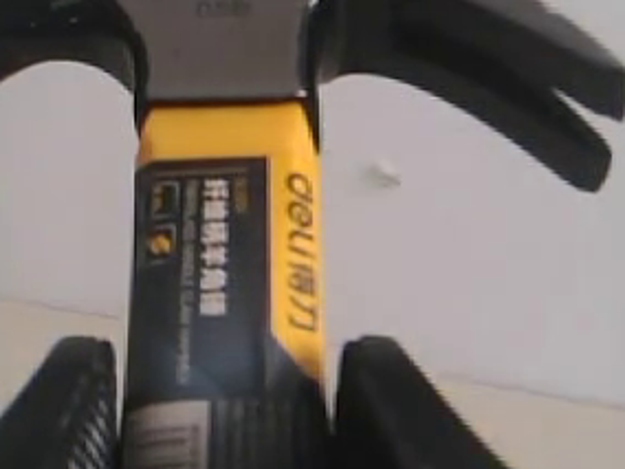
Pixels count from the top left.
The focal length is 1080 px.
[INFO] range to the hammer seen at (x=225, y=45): 12.1 cm
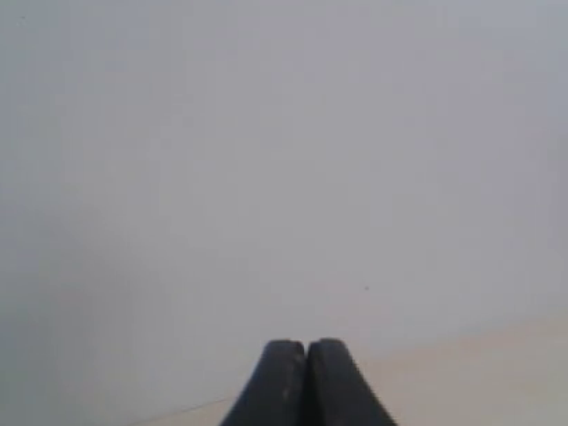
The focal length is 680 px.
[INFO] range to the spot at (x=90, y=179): 62.8 cm
